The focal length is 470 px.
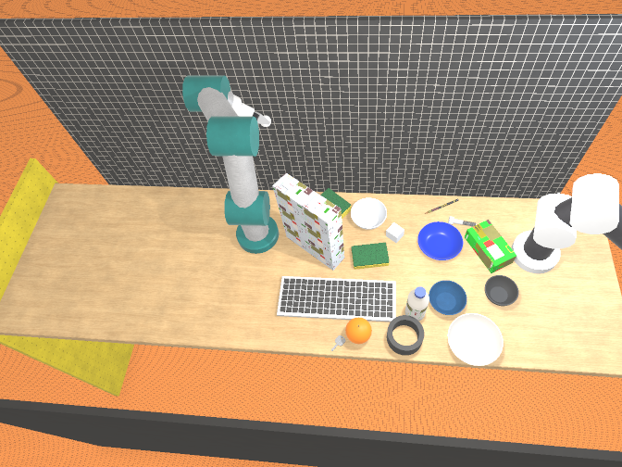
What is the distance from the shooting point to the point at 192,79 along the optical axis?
1408 millimetres

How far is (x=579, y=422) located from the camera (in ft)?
6.720

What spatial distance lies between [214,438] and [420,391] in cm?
111.9

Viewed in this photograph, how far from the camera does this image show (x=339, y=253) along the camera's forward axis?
145.1 centimetres

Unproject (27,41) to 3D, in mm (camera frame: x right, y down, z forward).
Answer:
(-898, -608, 1511)

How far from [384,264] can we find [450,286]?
21.1 centimetres

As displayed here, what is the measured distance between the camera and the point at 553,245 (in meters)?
1.289

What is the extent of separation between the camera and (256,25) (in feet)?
4.479

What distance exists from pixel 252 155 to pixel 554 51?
3.005 feet

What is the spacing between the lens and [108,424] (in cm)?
134.5

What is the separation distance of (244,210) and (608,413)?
1.875 m

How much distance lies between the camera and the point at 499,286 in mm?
1412

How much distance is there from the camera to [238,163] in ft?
4.231

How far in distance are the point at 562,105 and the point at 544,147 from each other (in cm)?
20.8

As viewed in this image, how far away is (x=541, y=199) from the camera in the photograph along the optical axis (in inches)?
51.32

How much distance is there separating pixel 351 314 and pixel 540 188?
1028 millimetres

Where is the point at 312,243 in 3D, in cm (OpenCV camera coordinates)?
(0.4, 3.0, 144.5)

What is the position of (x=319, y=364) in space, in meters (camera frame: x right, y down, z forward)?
(0.043, 0.641, 2.292)
